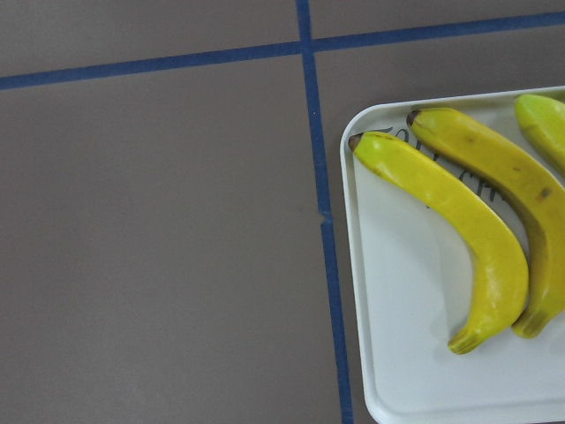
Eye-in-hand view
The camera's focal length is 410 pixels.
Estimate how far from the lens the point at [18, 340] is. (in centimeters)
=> about 35.1 centimeters
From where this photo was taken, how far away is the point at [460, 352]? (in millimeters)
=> about 327 millimeters
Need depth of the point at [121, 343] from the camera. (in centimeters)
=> about 34.8 centimeters
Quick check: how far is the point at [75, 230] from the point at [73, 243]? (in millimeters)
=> about 11 millimeters
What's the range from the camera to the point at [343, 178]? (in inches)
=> about 12.5 inches
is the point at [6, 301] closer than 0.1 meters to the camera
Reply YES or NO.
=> NO
